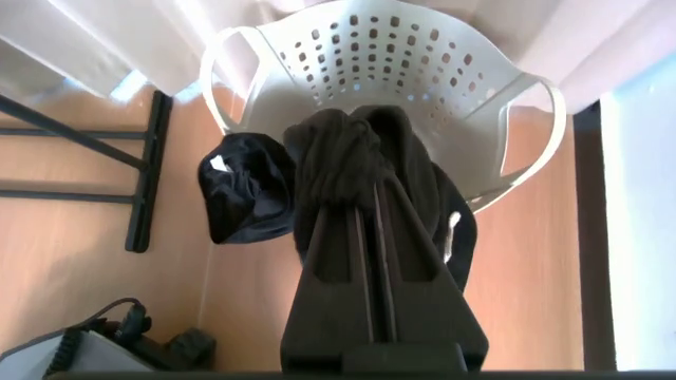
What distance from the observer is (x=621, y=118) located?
0.658 m

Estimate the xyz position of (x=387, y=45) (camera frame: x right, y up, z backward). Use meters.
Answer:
(0.096, 0.268, -0.638)

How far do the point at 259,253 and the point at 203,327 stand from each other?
20.5 cm

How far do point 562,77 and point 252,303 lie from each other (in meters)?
0.790

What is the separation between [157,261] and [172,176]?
8.15 inches

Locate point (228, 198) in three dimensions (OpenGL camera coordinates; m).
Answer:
(-0.159, -0.014, -0.513)

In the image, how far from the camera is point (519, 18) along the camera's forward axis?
0.520 meters

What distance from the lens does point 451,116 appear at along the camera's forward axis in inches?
27.05

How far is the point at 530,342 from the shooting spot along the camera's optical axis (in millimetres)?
717

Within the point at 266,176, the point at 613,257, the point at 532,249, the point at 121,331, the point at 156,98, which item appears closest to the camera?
the point at 266,176

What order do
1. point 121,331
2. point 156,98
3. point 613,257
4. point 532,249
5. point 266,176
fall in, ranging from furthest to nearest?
point 156,98, point 532,249, point 613,257, point 121,331, point 266,176

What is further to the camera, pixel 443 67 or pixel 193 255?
pixel 193 255

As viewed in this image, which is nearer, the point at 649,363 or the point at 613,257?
the point at 649,363

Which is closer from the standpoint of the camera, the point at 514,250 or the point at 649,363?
the point at 649,363

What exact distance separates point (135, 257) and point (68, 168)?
0.310 metres

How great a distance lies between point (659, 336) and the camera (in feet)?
1.802

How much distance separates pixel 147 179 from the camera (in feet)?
2.719

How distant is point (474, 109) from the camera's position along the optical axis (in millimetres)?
600

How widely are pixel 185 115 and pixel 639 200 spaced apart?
0.998 m

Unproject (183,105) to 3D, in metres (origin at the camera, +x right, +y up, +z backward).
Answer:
(-0.399, 0.222, -0.897)

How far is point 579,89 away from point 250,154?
65.6cm

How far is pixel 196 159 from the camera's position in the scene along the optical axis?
2.819 feet

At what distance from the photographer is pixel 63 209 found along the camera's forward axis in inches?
33.62
